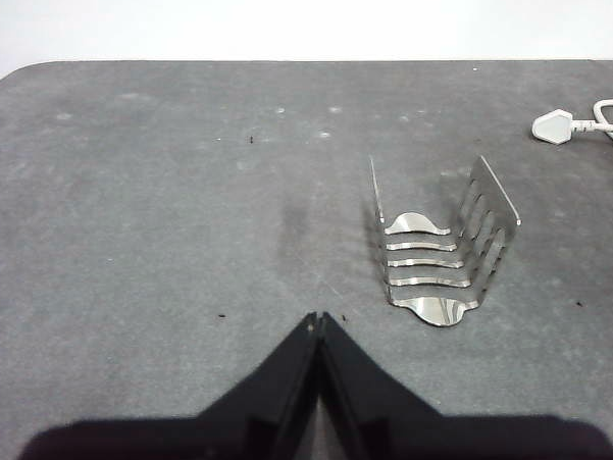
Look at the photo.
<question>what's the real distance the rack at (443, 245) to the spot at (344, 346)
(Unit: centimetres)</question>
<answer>around 24.3 centimetres</answer>
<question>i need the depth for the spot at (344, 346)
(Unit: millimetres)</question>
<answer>around 106 millimetres</answer>
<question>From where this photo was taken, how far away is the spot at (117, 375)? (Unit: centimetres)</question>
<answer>around 24.3 centimetres</answer>
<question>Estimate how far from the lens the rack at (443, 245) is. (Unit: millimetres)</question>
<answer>around 331 millimetres</answer>
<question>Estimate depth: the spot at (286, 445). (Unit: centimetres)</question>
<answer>around 8.1 centimetres</answer>
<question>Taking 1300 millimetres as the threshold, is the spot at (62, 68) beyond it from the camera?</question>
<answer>no</answer>
